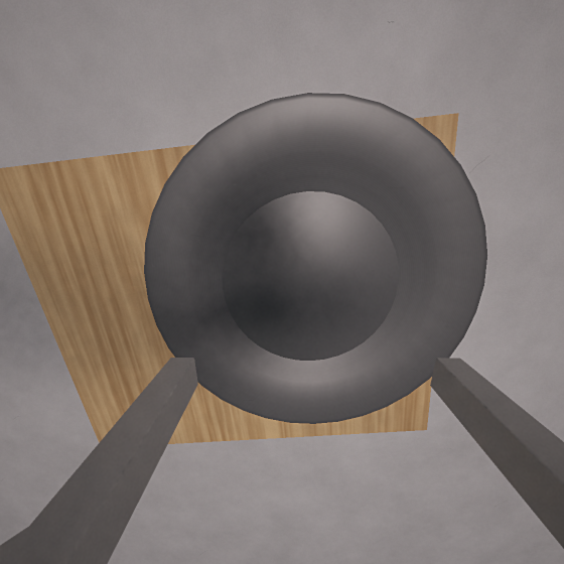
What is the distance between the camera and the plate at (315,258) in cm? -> approximately 18.4 cm
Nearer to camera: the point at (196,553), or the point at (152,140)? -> the point at (152,140)
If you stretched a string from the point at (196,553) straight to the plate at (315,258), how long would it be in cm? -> approximately 42.5 cm
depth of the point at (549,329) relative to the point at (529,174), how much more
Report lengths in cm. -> approximately 3.4 cm
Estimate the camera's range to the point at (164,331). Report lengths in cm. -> approximately 18.5 cm
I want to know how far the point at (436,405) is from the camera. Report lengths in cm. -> approximately 22.9 cm
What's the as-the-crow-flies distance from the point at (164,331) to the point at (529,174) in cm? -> approximately 30.3 cm
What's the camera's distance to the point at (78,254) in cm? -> approximately 19.1 cm
